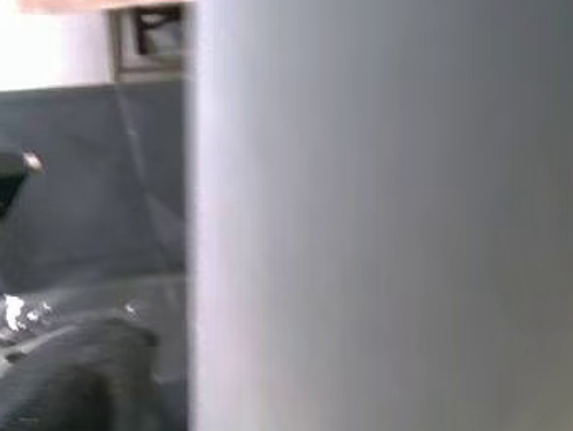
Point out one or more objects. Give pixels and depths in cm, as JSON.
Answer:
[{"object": "leg", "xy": [452, 249], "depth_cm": 4.6}]

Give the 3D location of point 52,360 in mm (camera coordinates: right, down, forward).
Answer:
(-25, 16, 72)

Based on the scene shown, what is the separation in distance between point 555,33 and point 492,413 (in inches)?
1.15

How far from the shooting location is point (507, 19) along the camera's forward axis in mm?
40

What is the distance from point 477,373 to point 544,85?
0.022 meters

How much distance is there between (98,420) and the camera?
7.4cm

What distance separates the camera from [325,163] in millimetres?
45

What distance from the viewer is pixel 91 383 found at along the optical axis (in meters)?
0.073

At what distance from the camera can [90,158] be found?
15.05 inches

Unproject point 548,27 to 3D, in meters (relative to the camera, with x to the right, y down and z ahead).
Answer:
(0.015, -0.011, 0.040)

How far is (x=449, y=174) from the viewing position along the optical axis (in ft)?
0.144

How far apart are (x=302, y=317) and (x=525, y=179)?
19 mm

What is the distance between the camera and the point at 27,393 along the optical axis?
0.067 metres

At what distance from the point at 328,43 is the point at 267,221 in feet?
0.046

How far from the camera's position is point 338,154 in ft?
0.147
